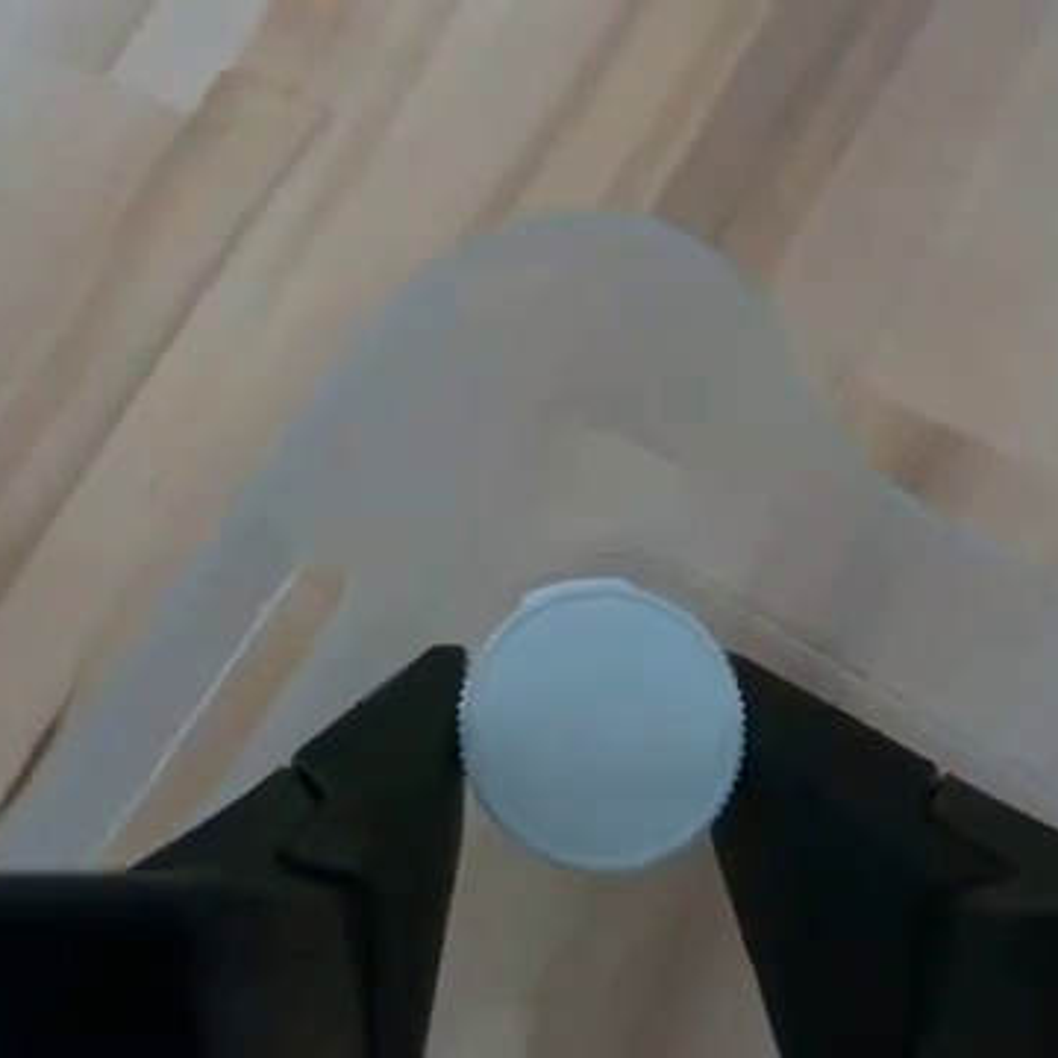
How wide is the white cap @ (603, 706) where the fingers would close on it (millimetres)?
25 millimetres

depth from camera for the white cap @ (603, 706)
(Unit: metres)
0.09 metres

